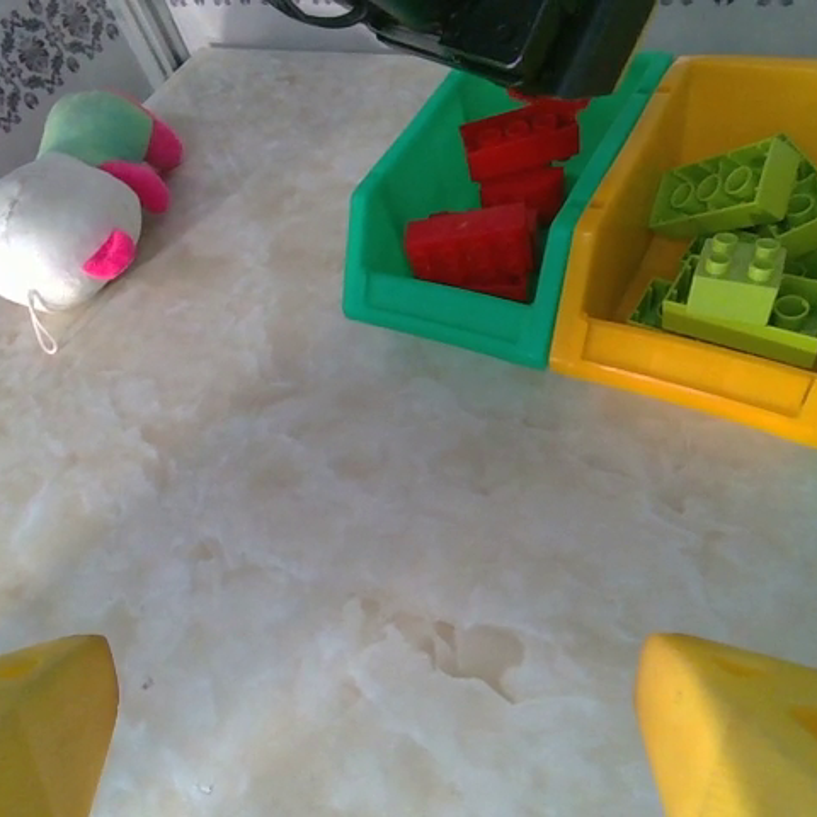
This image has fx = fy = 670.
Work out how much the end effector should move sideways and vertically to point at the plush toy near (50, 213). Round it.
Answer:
left: 21 cm, up: 0 cm
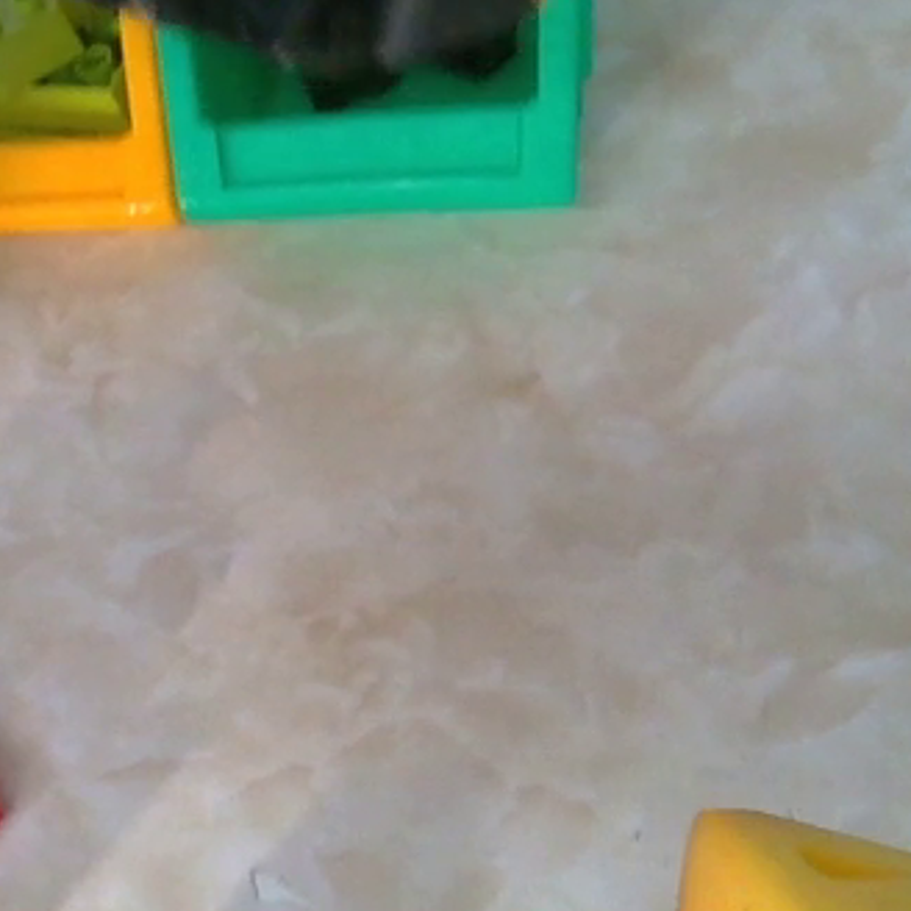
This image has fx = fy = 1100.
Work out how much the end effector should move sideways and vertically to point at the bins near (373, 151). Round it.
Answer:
right: 2 cm, up: 1 cm
